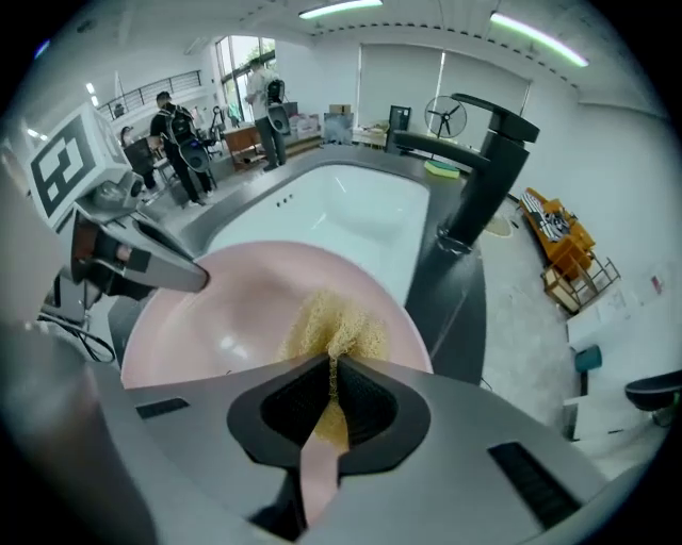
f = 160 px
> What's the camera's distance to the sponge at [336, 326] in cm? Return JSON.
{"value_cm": 11.6}
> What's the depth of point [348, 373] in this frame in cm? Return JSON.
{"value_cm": 8.6}
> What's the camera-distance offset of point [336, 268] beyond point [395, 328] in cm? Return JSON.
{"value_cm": 2.2}
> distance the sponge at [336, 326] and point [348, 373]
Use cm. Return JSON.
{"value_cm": 3.7}
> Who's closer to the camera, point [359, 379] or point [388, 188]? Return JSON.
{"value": "point [359, 379]"}
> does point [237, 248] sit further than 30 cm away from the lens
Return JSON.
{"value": false}
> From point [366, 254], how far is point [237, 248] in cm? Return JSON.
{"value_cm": 28.4}
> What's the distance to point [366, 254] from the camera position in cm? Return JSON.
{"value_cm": 37.0}
